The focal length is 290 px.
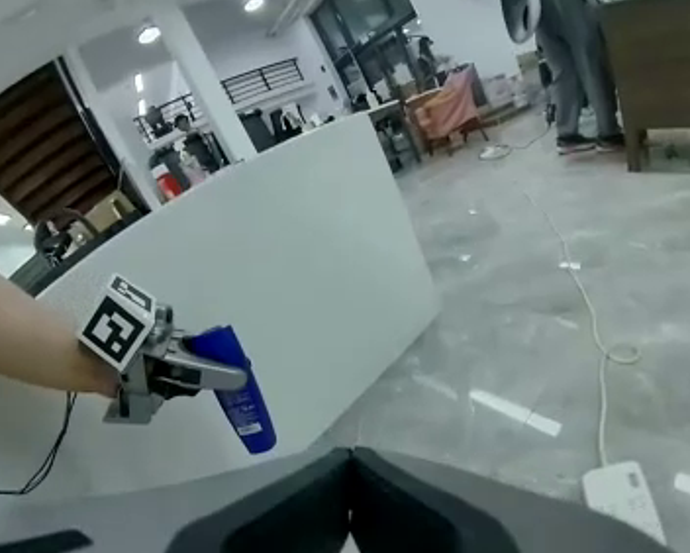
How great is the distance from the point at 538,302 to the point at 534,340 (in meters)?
0.135

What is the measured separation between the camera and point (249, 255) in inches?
20.36

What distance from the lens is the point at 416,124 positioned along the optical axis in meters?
3.584

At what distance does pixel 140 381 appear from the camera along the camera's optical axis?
26.4cm

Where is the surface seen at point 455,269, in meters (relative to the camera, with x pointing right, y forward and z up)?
(0.387, 1.001, 0.028)

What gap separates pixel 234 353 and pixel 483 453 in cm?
43.9

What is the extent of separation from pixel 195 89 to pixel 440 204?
2.419 metres

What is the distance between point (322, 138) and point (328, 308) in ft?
1.157

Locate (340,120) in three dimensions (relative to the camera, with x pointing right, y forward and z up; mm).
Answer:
(-11, 608, 337)

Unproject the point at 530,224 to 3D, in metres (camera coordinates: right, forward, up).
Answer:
(0.714, 1.037, 0.212)

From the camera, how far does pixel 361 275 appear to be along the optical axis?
663 mm

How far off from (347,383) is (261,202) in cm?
43.8

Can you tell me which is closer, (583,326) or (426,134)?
(583,326)

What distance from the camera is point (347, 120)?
24.10 inches

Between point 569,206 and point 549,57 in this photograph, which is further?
point 549,57

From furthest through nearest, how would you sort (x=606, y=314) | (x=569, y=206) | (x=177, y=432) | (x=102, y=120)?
1. (x=102, y=120)
2. (x=569, y=206)
3. (x=606, y=314)
4. (x=177, y=432)

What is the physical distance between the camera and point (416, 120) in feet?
11.601

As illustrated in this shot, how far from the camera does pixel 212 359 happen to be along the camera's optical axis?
0.326 metres

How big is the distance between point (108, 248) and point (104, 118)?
3548mm

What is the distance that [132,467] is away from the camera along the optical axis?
411 millimetres

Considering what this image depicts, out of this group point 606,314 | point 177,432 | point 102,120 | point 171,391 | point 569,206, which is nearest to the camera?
point 171,391

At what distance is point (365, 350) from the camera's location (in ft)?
2.249

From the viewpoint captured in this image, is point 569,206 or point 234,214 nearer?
point 234,214
